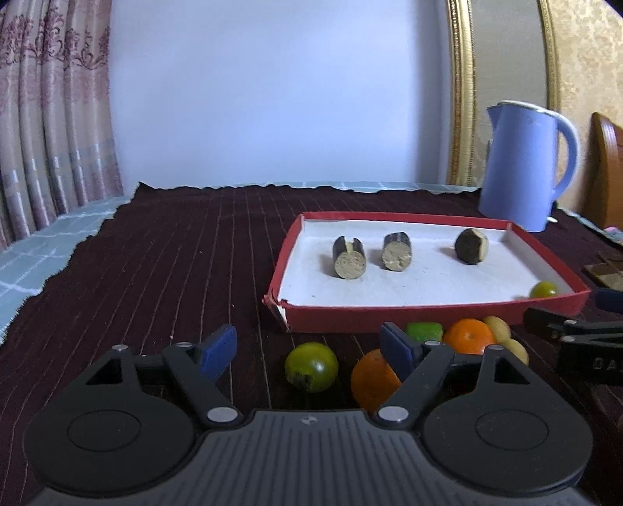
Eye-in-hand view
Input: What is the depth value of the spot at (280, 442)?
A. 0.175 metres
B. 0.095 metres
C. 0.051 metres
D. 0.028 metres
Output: C.
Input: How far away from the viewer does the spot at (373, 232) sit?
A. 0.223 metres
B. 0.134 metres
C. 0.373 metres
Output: C.
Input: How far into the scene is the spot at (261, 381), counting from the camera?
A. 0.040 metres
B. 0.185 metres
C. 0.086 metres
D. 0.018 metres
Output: B.
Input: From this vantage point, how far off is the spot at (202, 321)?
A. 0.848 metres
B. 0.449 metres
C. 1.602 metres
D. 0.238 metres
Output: D.
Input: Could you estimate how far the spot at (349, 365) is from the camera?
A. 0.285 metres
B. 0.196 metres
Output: B.
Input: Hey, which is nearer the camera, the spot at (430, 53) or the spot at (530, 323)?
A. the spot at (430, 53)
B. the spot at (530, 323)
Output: B.
